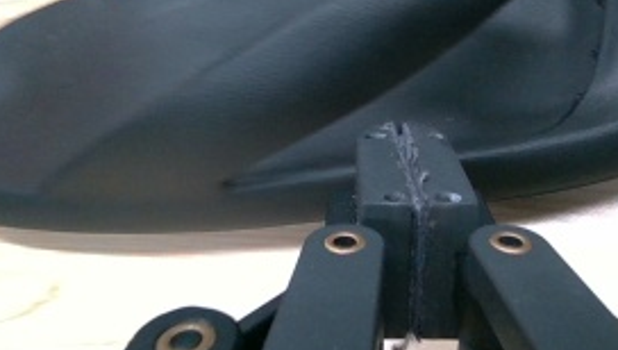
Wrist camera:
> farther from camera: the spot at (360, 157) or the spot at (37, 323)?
The spot at (37, 323)
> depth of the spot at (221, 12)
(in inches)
7.0 inches
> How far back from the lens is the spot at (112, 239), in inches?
6.7 inches
